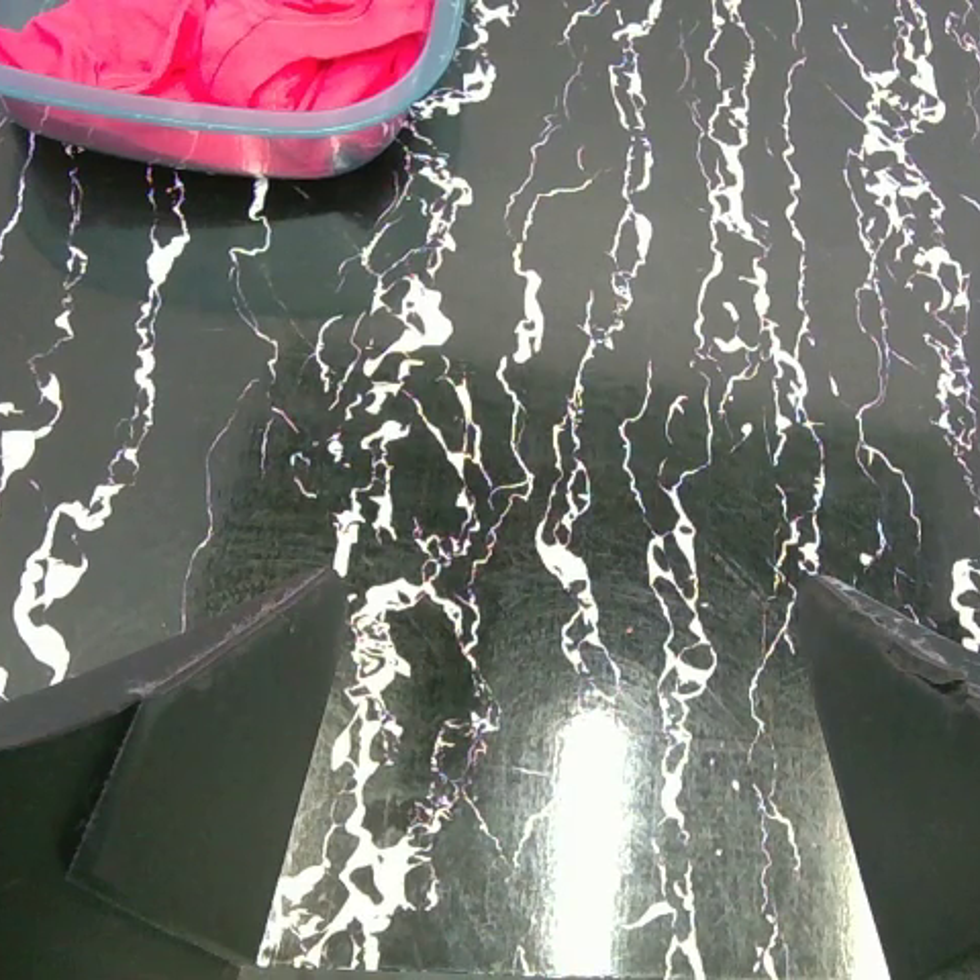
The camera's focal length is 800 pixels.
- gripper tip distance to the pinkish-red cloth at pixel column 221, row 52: 365 millimeters
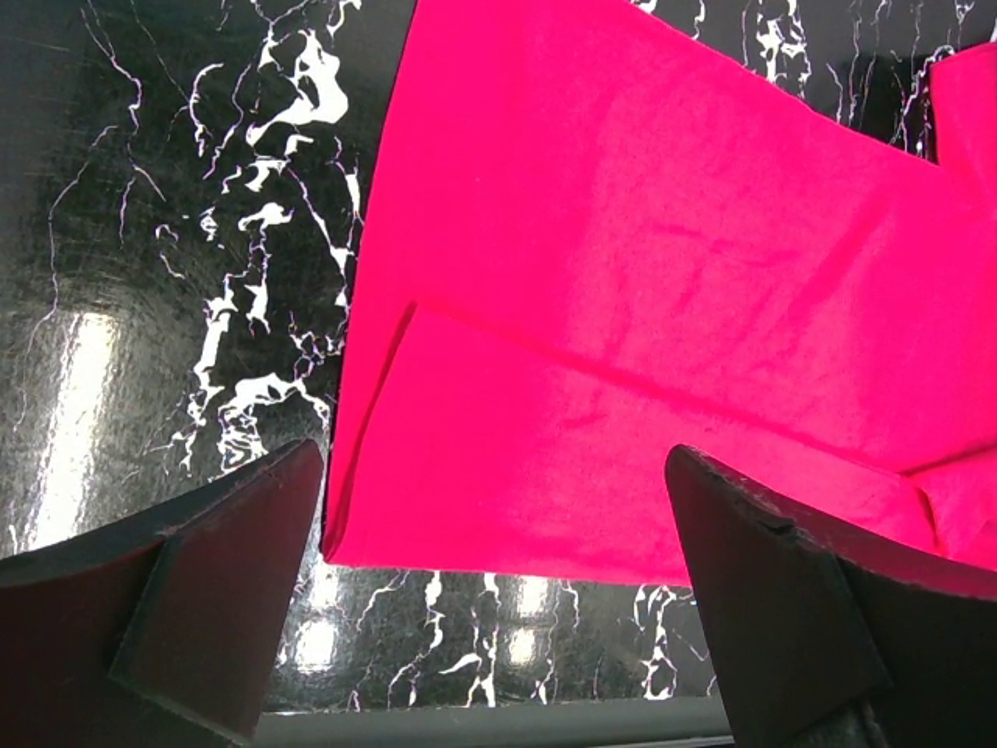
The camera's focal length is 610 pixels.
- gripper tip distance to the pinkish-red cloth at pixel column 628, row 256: 229 millimeters
